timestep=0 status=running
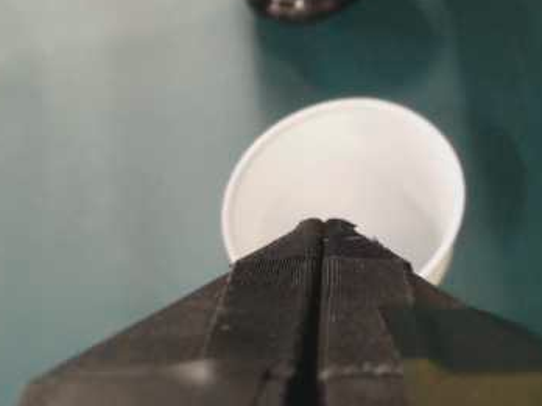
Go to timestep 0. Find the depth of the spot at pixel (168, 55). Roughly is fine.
about 46 cm
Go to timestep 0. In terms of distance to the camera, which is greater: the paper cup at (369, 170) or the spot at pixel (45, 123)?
the spot at pixel (45, 123)
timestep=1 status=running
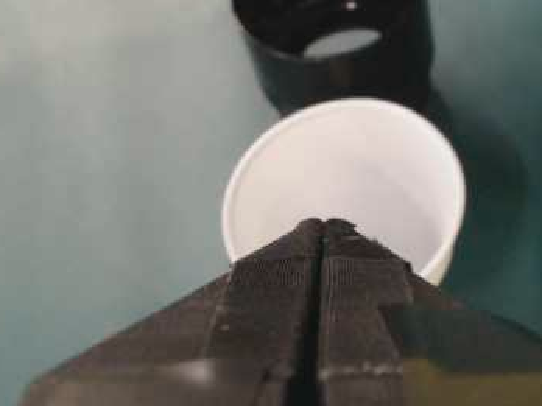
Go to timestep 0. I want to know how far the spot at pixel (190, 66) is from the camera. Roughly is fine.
about 46 cm
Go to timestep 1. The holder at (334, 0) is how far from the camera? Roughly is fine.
about 40 cm
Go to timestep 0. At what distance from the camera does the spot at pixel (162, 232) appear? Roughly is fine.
about 41 cm
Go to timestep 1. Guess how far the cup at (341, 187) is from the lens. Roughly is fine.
about 35 cm
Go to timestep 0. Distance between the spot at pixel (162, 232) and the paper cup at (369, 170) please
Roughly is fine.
about 10 cm
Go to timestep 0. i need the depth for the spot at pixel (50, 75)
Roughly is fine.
about 48 cm
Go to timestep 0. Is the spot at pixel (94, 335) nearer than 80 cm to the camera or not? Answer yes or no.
yes
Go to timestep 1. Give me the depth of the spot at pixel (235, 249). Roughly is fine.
about 32 cm
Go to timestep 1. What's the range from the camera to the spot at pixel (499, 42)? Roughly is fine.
about 42 cm
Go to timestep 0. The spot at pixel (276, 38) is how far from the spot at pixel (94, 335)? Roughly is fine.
about 16 cm
